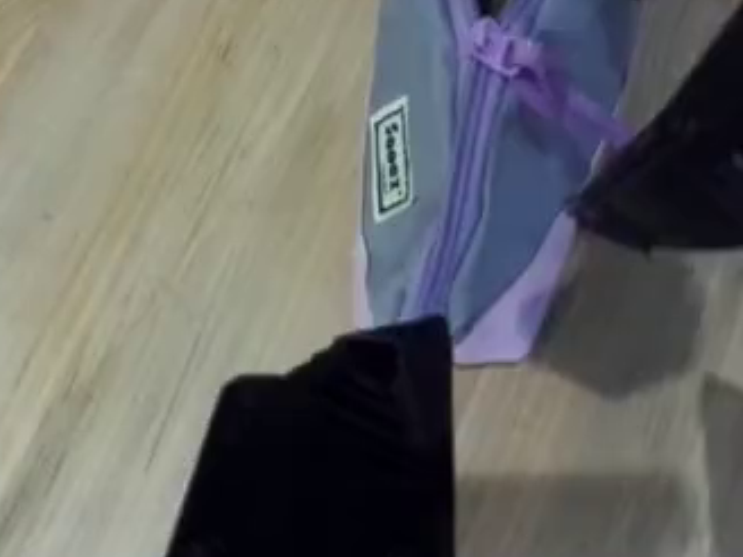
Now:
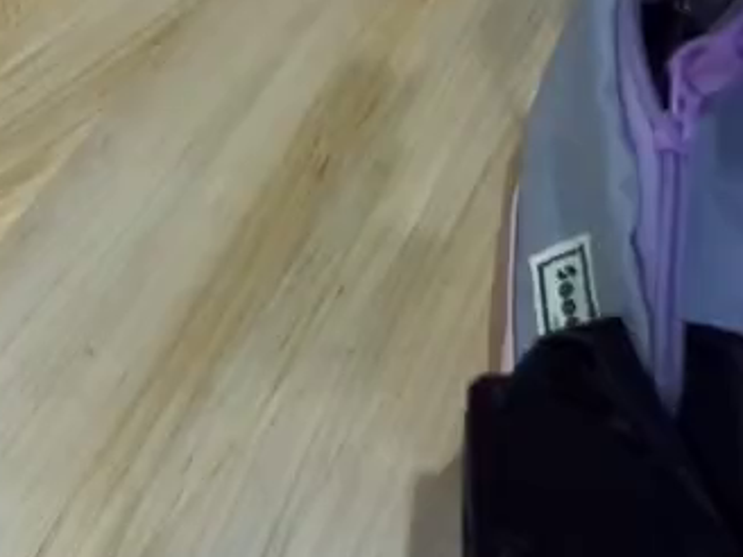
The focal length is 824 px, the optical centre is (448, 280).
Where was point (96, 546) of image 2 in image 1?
[64, 360]
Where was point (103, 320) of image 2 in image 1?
[56, 190]
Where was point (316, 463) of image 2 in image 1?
[227, 290]
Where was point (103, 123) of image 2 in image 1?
[43, 27]
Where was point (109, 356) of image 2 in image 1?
[63, 218]
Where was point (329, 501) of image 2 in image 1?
[238, 318]
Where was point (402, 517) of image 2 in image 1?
[294, 327]
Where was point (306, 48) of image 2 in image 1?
out of view
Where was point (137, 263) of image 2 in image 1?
[79, 143]
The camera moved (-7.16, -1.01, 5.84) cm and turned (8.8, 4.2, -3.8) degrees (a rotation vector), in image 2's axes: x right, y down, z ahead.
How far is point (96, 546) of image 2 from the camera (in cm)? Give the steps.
In image 1: (64, 360)
Lens distortion: small
Without the rotation = (64, 360) rotated by (-8.8, -4.2, 3.8) degrees = (-33, 467)
Shift in x = -33 - 96 = -129 px
Pixels from centre = -33 - 448 = -481 px
Depth = (focal length * move right - pixels from centre * move ahead) / shift = (824 * (-7.16) - (-481) * 5.84) / (-129) = (-5899.84 - (-2809.04)) / (-129) = -3090.8 / (-129) = 24.0 cm
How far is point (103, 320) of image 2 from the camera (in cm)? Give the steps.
In image 1: (56, 190)
Lens distortion: small
Without the rotation = (56, 190) rotated by (-8.8, -4.2, 3.8) degrees = (-15, 287)
Shift in x = -15 - 103 = -118 px
Pixels from centre = -15 - 448 = -463 px
Depth = (focal length * move right - pixels from centre * move ahead) / shift = (824 * (-7.16) - (-463) * 5.84) / (-118) = (-5899.84 - (-2703.92)) / (-118) = -3195.92 / (-118) = 27.1 cm
